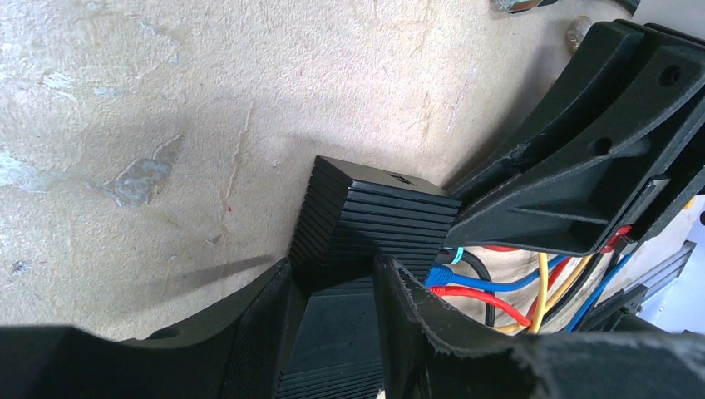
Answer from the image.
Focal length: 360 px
farther one between the spot at pixel [69, 137] and the spot at pixel [145, 330]:
spot at pixel [145, 330]
depth to the spot at pixel [326, 357] (mm):
159
closer to viewer the spot at pixel [561, 321] vs the spot at pixel [112, 116]:
spot at pixel [112, 116]
depth at the spot at pixel [416, 286] (mm):
112
estimated depth of the spot at pixel [334, 56] (mm):
135
